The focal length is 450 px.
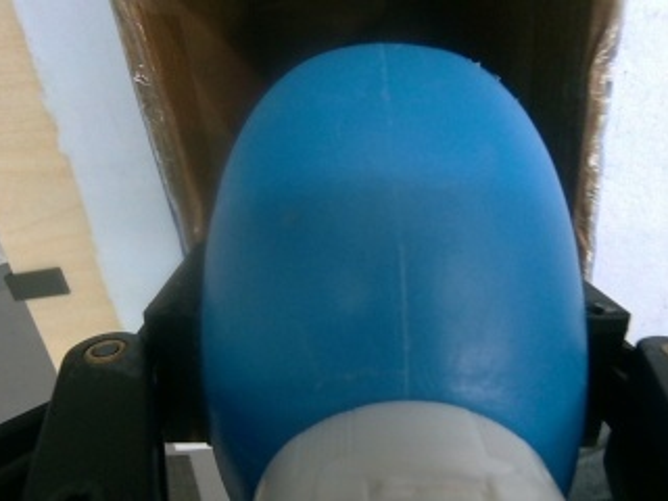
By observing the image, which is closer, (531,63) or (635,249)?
(531,63)

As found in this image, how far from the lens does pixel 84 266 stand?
0.31m

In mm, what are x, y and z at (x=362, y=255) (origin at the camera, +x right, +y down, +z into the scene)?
(4, 1, 64)

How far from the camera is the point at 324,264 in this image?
6.4 cm

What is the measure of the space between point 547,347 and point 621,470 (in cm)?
2.7

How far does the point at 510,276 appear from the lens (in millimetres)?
66

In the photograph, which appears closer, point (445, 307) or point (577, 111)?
point (445, 307)

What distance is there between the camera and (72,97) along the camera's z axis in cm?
26.0

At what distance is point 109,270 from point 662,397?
1.029 feet

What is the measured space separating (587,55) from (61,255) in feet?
1.07

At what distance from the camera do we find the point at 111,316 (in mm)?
324

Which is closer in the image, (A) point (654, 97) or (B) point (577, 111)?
(B) point (577, 111)

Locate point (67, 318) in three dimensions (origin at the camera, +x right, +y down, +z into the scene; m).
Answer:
(-0.200, 0.051, 0.330)

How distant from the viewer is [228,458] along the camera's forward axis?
0.228 ft

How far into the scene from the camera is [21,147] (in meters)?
0.28

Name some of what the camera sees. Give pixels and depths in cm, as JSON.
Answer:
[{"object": "blue bottle", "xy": [391, 272], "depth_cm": 6.3}]

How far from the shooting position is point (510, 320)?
65 mm

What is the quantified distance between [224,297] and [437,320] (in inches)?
1.25
